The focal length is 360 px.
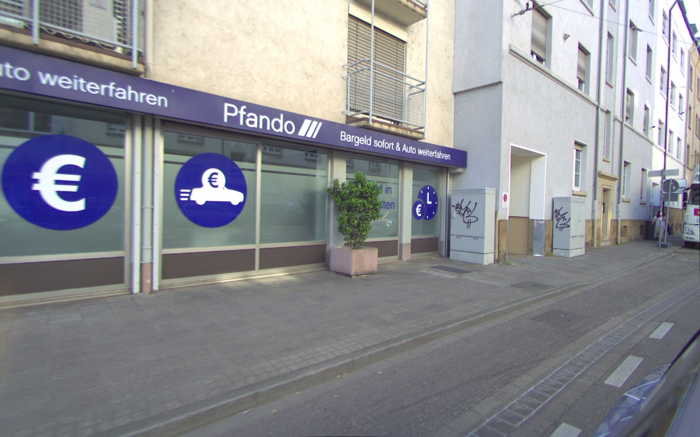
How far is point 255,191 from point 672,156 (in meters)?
30.2

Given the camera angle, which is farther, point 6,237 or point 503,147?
point 503,147

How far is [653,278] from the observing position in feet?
27.3

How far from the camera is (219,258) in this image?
6.04 meters

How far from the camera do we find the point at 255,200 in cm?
645

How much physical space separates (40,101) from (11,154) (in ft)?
3.27

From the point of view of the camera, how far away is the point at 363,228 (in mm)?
7019

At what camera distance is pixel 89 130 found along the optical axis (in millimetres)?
6813

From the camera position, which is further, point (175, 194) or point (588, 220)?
point (588, 220)

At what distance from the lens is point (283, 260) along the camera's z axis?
6.87m

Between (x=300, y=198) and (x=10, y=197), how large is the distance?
4.17m

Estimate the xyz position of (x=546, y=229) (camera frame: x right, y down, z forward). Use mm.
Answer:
(6163, 435, 11079)

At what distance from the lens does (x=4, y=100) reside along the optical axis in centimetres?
482

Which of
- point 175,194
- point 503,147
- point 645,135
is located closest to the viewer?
point 175,194

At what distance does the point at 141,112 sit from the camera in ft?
16.7

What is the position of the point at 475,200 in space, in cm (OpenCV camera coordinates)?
(332, -35, 924)

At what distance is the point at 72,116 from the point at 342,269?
16.5ft

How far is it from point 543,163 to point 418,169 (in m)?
3.93

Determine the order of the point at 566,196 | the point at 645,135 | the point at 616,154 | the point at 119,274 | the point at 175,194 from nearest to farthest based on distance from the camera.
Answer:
the point at 119,274
the point at 175,194
the point at 566,196
the point at 616,154
the point at 645,135

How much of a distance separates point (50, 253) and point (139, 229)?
103 cm

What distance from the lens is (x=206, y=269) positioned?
5.94 m

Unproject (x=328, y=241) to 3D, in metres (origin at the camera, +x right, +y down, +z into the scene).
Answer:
(-0.34, 0.54, 7.57)

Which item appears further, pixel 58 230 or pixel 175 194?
pixel 175 194
